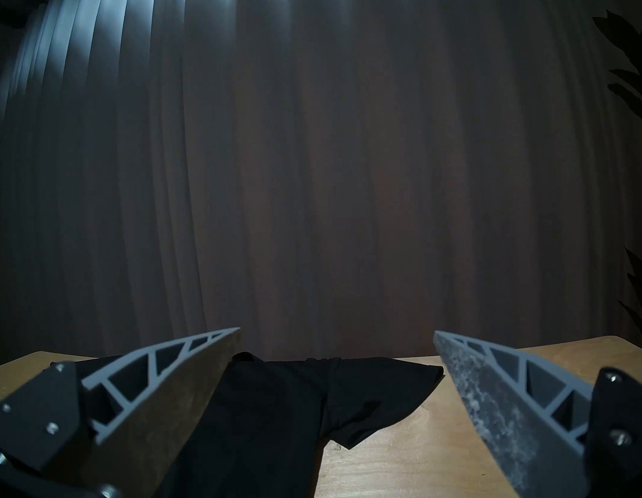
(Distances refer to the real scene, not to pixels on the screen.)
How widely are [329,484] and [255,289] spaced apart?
37.04 inches

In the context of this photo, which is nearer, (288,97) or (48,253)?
(288,97)

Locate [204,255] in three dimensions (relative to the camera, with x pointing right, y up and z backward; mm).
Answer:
(-450, -24, -1122)

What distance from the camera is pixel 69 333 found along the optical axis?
1.266 m

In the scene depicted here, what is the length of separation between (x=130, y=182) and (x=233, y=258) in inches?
21.96

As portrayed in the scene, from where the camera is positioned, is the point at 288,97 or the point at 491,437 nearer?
the point at 491,437

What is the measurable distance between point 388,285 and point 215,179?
0.763 metres

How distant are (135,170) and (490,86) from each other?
137.0 centimetres

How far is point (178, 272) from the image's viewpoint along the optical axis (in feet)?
3.726

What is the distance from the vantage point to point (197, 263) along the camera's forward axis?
3.712ft

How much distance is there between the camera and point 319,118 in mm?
1031

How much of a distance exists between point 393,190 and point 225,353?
3.166 feet

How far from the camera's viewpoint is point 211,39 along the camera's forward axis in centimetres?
108.1

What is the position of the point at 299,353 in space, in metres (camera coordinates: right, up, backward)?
(-0.084, -0.402, -1.112)

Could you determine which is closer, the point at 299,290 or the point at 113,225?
the point at 299,290

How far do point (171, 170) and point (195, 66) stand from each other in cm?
42.9

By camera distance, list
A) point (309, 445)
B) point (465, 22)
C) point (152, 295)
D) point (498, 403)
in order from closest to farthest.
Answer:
point (498, 403) < point (309, 445) < point (465, 22) < point (152, 295)

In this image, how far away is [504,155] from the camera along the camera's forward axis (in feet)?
2.813

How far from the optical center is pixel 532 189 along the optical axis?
2.764 ft

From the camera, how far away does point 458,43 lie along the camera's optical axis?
2.795 ft

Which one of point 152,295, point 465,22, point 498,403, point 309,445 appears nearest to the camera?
point 498,403

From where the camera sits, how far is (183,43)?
3.592 ft

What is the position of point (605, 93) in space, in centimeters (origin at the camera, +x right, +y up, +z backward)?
(96.9, 54.0, -74.9)
